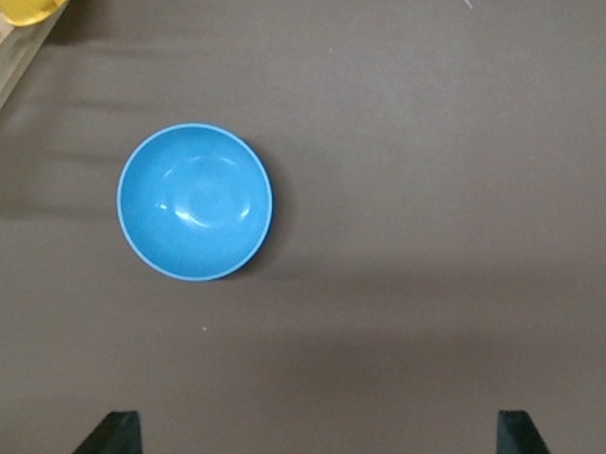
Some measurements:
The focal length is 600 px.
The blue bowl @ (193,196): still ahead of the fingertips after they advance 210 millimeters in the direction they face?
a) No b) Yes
b

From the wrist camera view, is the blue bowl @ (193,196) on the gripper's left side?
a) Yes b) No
a

